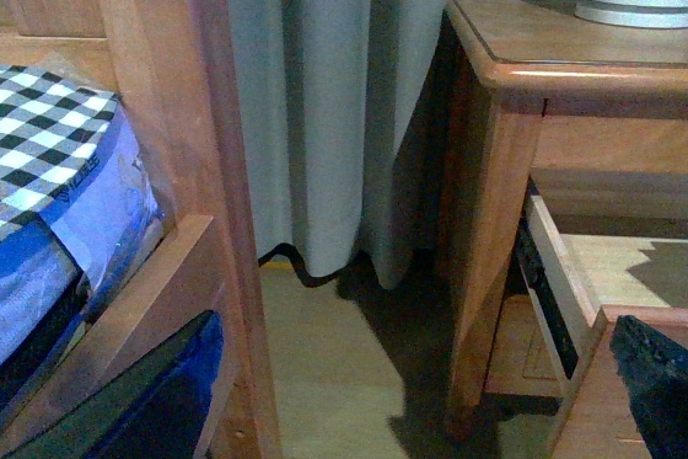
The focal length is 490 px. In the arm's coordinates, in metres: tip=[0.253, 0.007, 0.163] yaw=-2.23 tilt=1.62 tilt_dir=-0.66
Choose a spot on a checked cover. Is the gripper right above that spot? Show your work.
Checked cover: at (42, 123)
Going straight down, the gripper lands: below the image
Error right in the image ≈ -0.192 m
Error up in the image ≈ 0.187 m
Image right, in the arm's axes = (cos(yaw), sin(yaw)) = (cos(-2.23), sin(-2.23)) = (-0.612, -0.790)
Image up, in the arm's axes = (-sin(yaw), cos(yaw)) = (0.790, -0.612)
Move = error right · image right + error up · image up = -0.192 · (-0.612, -0.790) + 0.187 · (0.790, -0.612) = (0.265, 0.037) m
Target = tip + move = (0.253, 0.007) + (0.265, 0.037) = (0.518, 0.044) m
Distance to move = √(0.265² + 0.037²) = 0.268 m
Lined up (within 0.02 m)? 0.268 ≥ 0.02, so no
